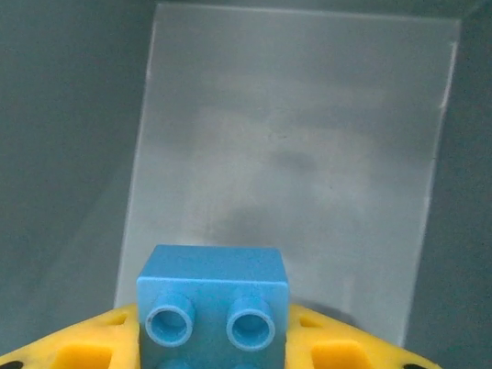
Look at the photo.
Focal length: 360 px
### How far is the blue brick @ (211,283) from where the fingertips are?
30 millimetres

